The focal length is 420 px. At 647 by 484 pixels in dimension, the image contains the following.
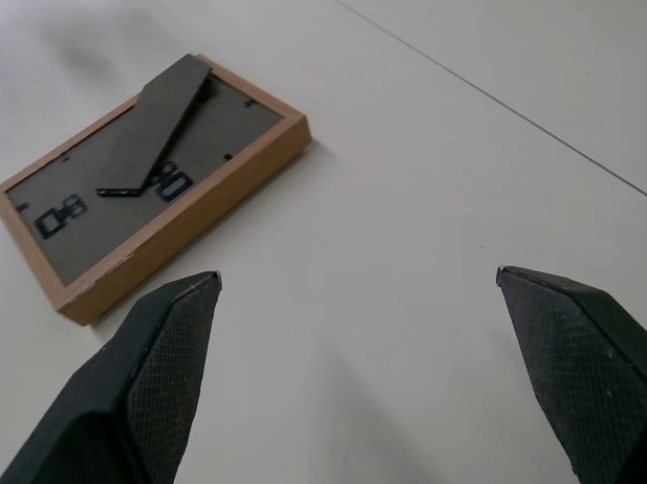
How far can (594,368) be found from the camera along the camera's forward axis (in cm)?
6.7

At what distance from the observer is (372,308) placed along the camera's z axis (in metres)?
0.182

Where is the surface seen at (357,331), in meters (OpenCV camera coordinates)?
(0.014, 0.038, 0.177)

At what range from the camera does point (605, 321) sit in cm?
6.8

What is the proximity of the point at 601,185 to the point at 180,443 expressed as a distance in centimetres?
21.4

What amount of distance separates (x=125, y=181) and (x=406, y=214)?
15.1 centimetres

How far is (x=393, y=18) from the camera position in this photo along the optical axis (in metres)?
0.317

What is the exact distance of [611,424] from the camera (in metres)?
0.063

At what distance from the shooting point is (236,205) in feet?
0.774

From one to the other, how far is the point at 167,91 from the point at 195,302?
0.717 ft

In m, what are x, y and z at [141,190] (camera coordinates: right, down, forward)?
(-0.097, -0.028, 0.218)

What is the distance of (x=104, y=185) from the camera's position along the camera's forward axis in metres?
0.224

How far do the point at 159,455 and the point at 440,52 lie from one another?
293 mm

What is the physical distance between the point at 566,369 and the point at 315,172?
0.610 ft

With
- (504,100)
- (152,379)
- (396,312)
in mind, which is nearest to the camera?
(152,379)

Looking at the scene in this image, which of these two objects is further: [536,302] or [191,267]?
[191,267]

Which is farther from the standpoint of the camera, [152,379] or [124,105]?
[124,105]

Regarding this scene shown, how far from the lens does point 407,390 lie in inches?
6.24

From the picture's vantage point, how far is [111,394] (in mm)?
56

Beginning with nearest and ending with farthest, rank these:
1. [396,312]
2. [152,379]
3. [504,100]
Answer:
1. [152,379]
2. [396,312]
3. [504,100]

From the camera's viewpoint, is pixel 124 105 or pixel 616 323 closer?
pixel 616 323

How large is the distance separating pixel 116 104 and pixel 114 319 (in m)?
0.190

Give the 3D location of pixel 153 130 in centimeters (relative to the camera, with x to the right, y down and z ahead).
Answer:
(-10.0, -6.6, 24.1)
